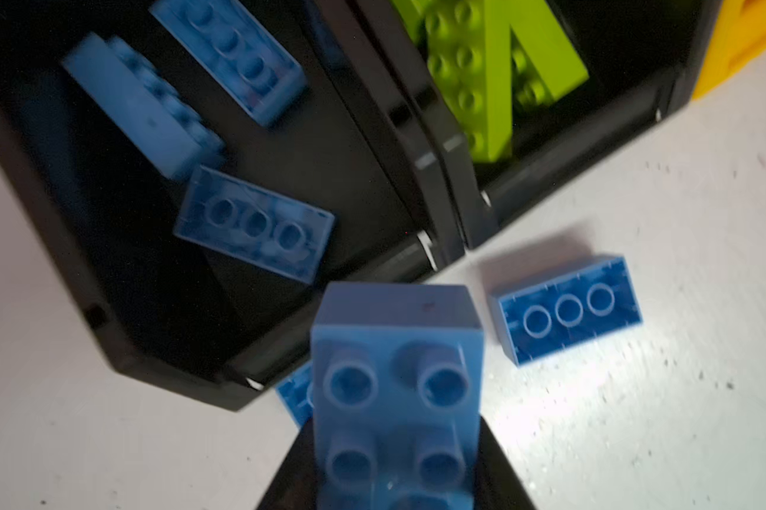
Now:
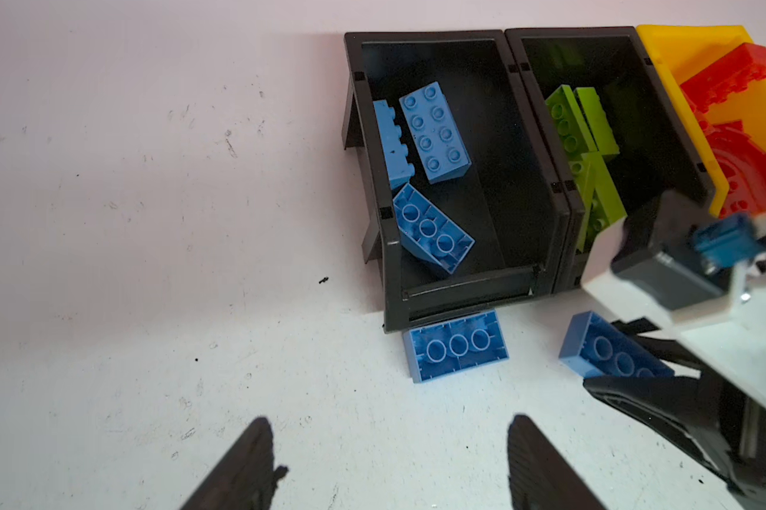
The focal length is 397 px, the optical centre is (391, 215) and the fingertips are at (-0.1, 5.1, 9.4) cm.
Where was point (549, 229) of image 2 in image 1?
[418, 185]
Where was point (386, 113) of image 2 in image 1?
[109, 58]
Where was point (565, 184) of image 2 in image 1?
[415, 97]
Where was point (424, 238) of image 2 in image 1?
[253, 242]
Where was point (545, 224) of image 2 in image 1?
[412, 176]
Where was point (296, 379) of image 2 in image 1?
[173, 476]
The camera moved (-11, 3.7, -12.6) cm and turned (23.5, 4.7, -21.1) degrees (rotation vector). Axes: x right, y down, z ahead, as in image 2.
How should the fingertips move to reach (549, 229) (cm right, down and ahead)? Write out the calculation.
Same point in image 1: (418, 185)
Lens distortion: small
Corrected for the turn = (418, 185) rotated by (-23.5, -4.7, 21.1) degrees = (365, 356)
Parallax in x = 365 − 549 = -184 px
Pixels from centre = 365 − 391 = -26 px
Depth = (focal length × move right − pixels from centre × move ahead) / parallax = (397 × (-11) − (-26) × (-12.6)) / (-184) = (-4367 − 327.6) / (-184) = -4694.6 / (-184) = 25.5 cm
Right of the camera = (x − centre x) × depth / focal length = (549 − 391) × 25.5 / 397 = 10.1 cm
Down from the camera = (y − centre y) × depth / focal length = (229 − 215) × 25.5 / 397 = 0.9 cm
From the fingertips = (right, down, depth) − fingertips = (10.1, 0.9, 25.5) − (-0.1, 5.1, 9.4) = (10.2, -4.2, 16.1) cm
Between the fingers? no
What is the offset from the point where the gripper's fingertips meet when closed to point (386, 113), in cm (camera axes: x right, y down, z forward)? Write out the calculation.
Same point in image 1: (109, 58)
Lens distortion: small
Corrected for the turn = (109, 58) rotated by (-23.5, -4.7, 21.1) degrees = (139, 133)
Parallax in x = 139 − 386 = -247 px
Pixels from centre = 139 − 391 = -252 px
Depth = (focal length × move right − pixels from centre × move ahead) / parallax = (397 × (-11) − (-252) × (-12.6)) / (-247) = (-4367 − 3175.2) / (-247) = -7542.2 / (-247) = 30.5 cm
Right of the camera ≈ -0.4 cm
Down from the camera ≈ -7.4 cm
From the fingertips = (right, down, depth) − fingertips = (-0.4, -7.4, 30.5) − (-0.1, 5.1, 9.4) = (-0.3, -12.5, 21.1) cm
Between the fingers? no
